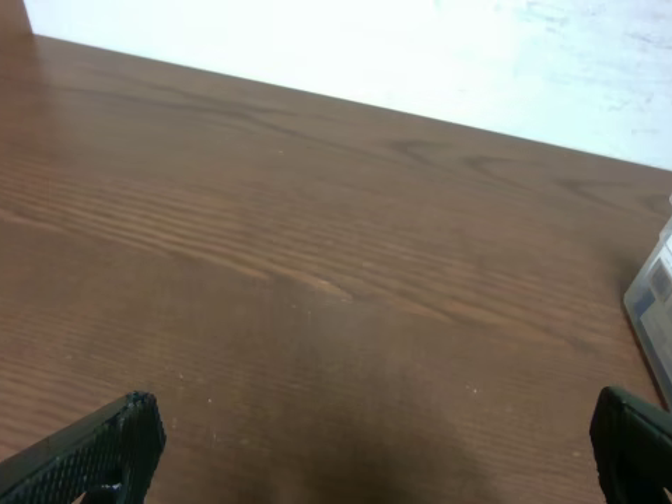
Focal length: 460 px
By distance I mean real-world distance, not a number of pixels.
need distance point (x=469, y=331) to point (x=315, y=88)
41.5 centimeters
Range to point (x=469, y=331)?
31.9 centimeters
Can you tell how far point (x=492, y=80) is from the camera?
54.8 centimeters
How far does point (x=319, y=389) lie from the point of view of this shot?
27.1 centimeters
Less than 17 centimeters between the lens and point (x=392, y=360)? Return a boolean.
false
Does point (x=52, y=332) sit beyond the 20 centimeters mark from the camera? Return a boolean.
true
